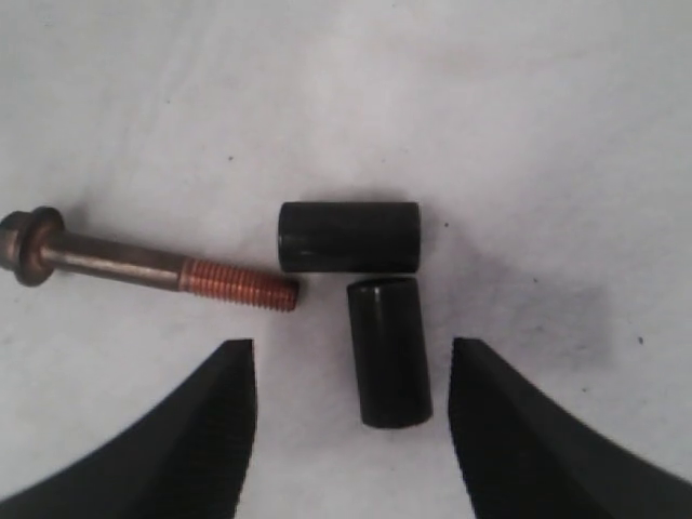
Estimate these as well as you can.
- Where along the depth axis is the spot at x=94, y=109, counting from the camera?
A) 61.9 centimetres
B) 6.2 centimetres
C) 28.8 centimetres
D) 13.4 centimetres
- D) 13.4 centimetres
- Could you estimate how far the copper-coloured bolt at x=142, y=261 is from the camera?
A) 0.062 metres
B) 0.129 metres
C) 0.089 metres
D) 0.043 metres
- B) 0.129 metres
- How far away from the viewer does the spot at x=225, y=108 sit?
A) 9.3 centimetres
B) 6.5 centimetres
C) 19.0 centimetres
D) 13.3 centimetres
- D) 13.3 centimetres
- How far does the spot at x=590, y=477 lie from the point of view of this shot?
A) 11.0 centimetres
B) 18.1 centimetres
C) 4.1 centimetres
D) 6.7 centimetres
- D) 6.7 centimetres
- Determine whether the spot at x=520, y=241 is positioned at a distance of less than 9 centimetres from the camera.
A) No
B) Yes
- A) No
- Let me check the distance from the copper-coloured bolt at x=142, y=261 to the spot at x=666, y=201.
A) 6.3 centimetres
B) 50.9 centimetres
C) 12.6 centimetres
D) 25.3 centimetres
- C) 12.6 centimetres
